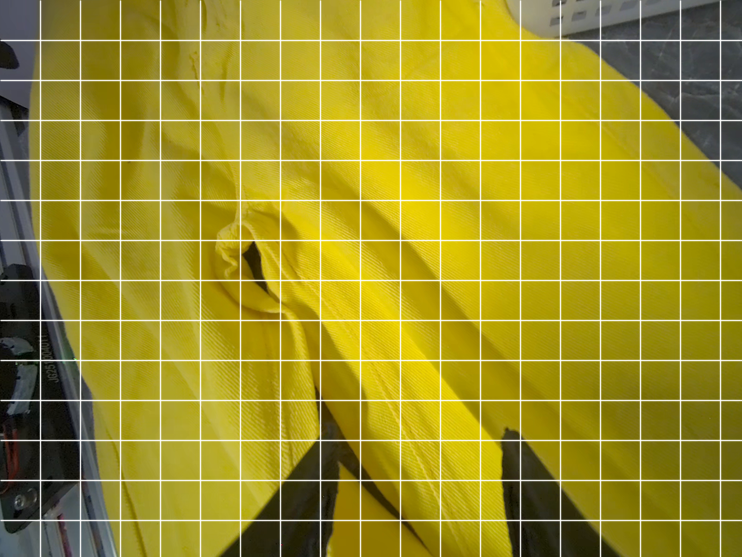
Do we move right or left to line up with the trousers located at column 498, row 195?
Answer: right
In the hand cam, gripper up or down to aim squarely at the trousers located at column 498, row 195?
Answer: up
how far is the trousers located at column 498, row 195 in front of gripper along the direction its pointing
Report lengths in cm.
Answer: 10.3 cm
